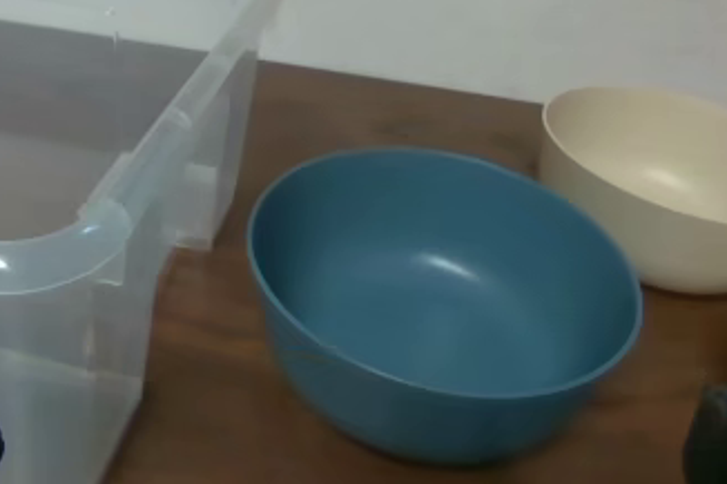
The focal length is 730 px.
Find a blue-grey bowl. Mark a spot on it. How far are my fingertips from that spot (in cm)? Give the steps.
Where the fingertips would meet: pixel (328, 439), depth: about 9.5 cm
Blue-grey bowl: pixel (453, 306), depth: about 37.0 cm
Ahead = object depth - fingertip depth = 37.0 - 9.5 = 27.5 cm
Right of the fingertips: about 6.3 cm
Down from the fingertips: about 3.3 cm
Total distance = sqrt(ahead^2 + right^2 + down^2) = sqrt(27.5^2 + 6.3^2 + 3.3^2) = 28.4 cm
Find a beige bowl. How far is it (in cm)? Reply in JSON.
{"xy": [710, 197], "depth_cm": 47.9}
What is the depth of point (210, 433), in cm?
29.3
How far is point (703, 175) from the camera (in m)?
0.484
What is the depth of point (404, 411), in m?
0.253
